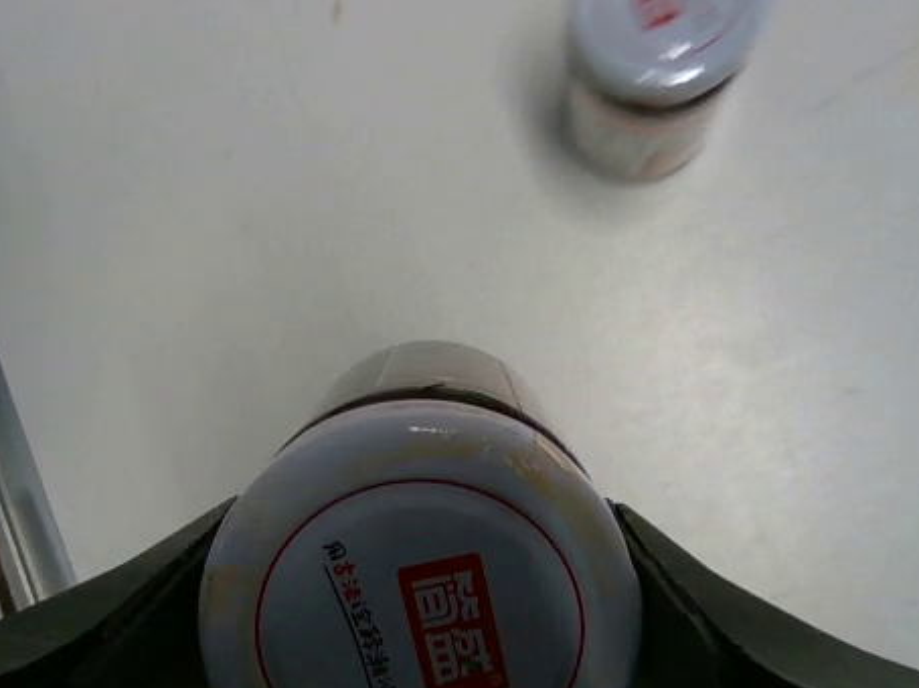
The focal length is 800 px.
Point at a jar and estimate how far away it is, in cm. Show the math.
Position in the image: (662, 5)
Endpoints: (569, 56), (747, 56)
Size in the image = 747 - 569 = 178 px
Physical size ≈ 5.5 cm
Distance = focal length · physical size / size in the image = 800 · 5.5 / 178 = 24.7 cm
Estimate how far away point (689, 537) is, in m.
0.33
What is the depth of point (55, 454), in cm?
36.8
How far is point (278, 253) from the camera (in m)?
0.35
